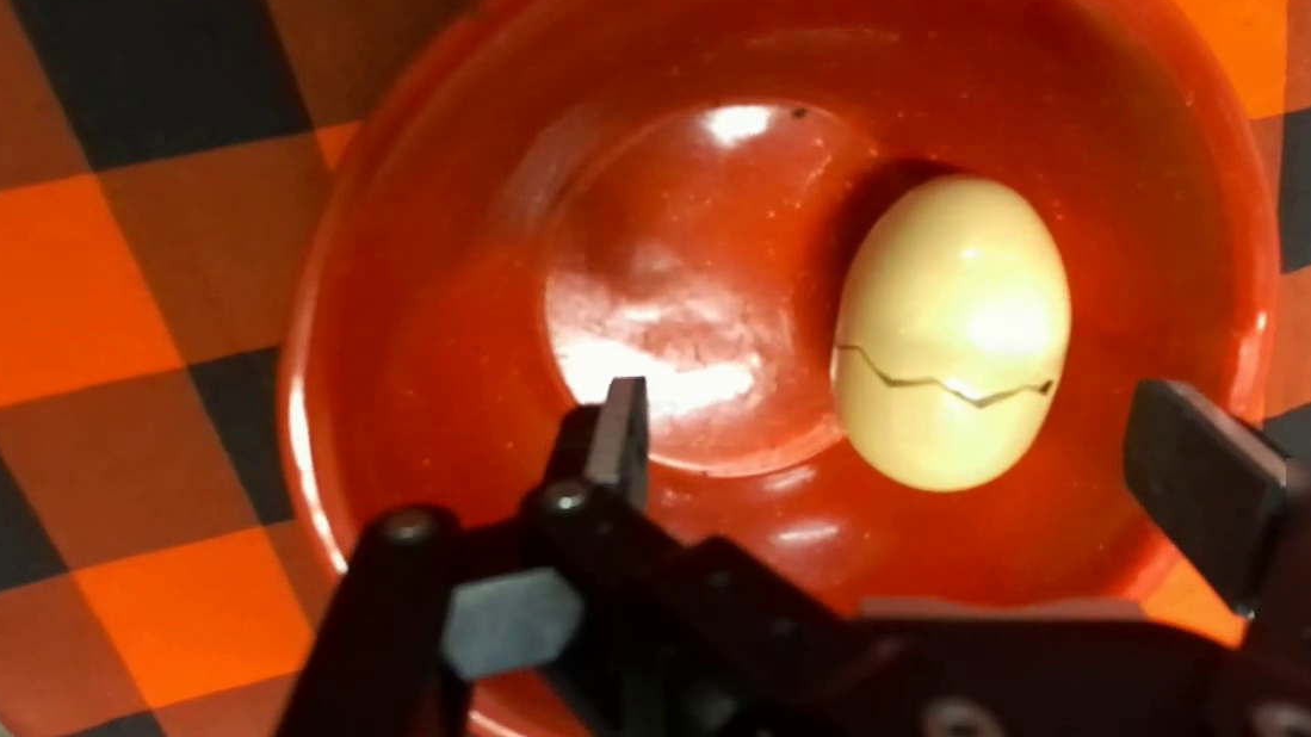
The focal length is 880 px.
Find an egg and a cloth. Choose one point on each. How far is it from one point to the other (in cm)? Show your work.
Egg: pixel (951, 295), depth ≈ 16.0 cm
Cloth: pixel (147, 35), depth ≈ 15.7 cm
Offset across the image ≈ 15.2 cm
Depth offset = 16.0 - 15.7 = 0.3 cm
Total distance = √(offset across the image² + depth offset²) = √(15.2² + 0.3²) = 15.2 cm
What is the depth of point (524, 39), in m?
0.125
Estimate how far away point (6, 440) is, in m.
0.179
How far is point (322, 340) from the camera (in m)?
0.135
